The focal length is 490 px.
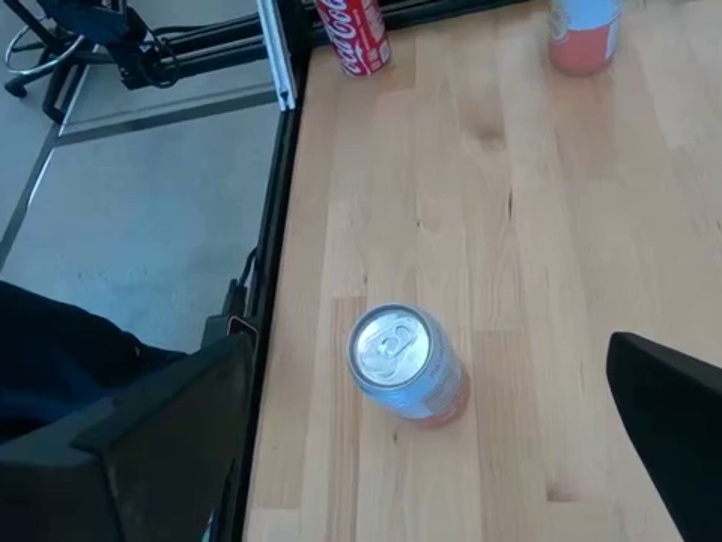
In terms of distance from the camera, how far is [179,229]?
1750 mm

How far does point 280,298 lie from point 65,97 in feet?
8.237

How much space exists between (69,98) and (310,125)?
2.341 metres

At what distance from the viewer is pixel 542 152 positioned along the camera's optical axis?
46.7 cm

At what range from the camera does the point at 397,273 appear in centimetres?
45.7

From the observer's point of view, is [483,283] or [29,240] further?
[29,240]

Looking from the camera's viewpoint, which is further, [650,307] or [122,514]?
[650,307]

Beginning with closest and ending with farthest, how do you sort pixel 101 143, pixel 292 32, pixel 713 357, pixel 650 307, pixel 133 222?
pixel 713 357, pixel 650 307, pixel 292 32, pixel 133 222, pixel 101 143

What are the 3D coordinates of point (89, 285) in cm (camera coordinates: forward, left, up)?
(175.8, 94.9, -5.0)

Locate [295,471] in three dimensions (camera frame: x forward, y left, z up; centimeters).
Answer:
(40.3, 5.3, -16.4)

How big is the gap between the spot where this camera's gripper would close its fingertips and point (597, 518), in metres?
0.297

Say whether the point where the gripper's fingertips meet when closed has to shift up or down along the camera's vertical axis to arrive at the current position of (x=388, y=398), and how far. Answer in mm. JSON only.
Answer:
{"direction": "down", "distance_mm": 58}

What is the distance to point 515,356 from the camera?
388 millimetres

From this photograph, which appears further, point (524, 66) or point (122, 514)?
point (524, 66)

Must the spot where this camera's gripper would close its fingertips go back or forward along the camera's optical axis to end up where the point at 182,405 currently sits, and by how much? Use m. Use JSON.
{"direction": "back", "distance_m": 0.032}

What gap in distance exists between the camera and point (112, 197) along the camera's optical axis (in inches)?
76.81

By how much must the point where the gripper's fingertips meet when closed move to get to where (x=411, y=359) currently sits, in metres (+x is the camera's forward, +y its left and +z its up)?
(0.182, -0.014, -0.034)

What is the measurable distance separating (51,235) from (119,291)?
19.46 inches

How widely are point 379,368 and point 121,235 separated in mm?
1785

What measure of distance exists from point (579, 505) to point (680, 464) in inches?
11.51

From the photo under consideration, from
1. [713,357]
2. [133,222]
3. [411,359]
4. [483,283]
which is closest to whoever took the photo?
[411,359]

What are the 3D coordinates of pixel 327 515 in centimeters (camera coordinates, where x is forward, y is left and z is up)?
(37.9, 2.6, -18.9)

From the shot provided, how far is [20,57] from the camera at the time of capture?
2.667m

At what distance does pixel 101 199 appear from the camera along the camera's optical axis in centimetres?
196.5

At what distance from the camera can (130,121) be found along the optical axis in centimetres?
216.0

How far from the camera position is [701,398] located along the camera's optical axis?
78 millimetres

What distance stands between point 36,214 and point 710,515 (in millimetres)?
2409
